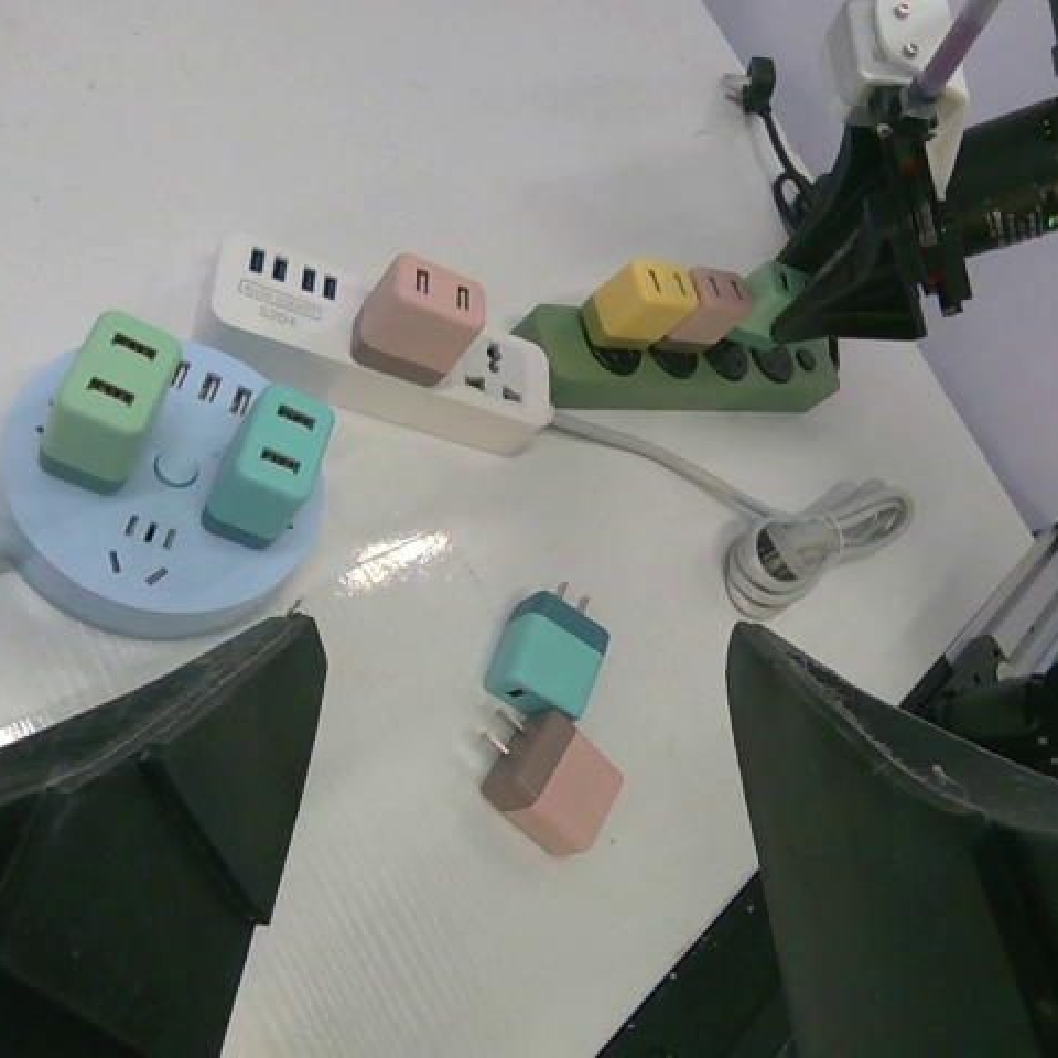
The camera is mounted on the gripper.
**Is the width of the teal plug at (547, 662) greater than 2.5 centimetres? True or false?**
True

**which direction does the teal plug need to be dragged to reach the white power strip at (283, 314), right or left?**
Left

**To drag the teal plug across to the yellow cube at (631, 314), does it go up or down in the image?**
Up

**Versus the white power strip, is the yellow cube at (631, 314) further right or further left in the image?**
Right

